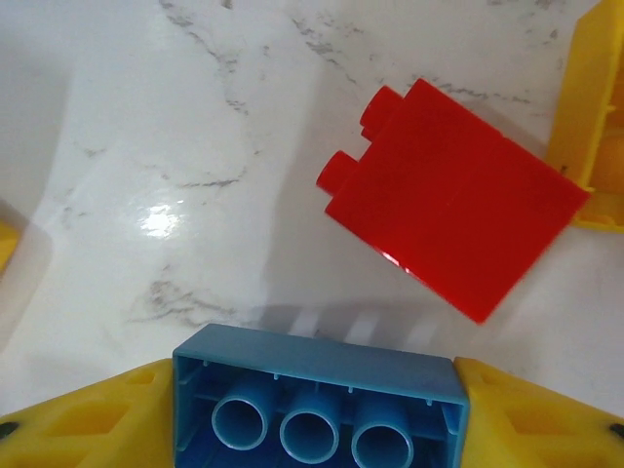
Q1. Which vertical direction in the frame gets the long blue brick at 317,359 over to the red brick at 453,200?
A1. Up.

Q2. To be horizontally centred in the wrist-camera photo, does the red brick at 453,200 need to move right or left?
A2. Left.

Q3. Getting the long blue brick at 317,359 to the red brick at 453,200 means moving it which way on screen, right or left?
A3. Right.

